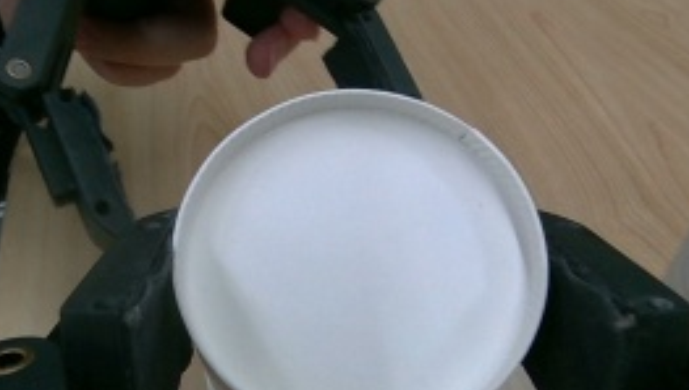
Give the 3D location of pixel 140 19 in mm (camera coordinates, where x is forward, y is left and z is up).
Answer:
(190, 69, 59)

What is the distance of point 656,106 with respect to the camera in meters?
0.310

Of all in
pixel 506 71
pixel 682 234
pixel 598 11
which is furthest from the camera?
pixel 598 11

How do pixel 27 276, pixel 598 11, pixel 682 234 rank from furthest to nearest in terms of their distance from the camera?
pixel 598 11
pixel 27 276
pixel 682 234

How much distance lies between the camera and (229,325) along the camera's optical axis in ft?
0.251

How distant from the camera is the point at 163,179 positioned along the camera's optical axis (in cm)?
32.0

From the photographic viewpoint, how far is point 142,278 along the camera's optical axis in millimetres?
72

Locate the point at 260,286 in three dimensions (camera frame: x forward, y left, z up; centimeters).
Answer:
(7.9, 1.2, -1.3)

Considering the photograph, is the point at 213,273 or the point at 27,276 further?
the point at 27,276

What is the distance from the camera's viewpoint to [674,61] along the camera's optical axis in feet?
1.083

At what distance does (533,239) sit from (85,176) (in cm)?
9.0

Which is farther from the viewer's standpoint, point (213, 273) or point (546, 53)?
point (546, 53)

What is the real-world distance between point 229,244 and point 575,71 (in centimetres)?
30.3

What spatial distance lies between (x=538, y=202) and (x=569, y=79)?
94mm

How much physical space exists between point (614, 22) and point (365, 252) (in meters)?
0.341

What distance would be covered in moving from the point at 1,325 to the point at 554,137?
11.63 inches

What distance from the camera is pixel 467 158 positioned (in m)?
0.087

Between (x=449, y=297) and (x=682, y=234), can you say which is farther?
(x=682, y=234)

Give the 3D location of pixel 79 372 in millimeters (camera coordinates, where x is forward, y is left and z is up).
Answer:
(65, 32, -21)

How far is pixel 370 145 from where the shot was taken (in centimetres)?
8.8

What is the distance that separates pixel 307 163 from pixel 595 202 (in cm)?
22.3

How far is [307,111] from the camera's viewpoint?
90 millimetres

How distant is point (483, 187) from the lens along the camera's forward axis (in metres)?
0.086
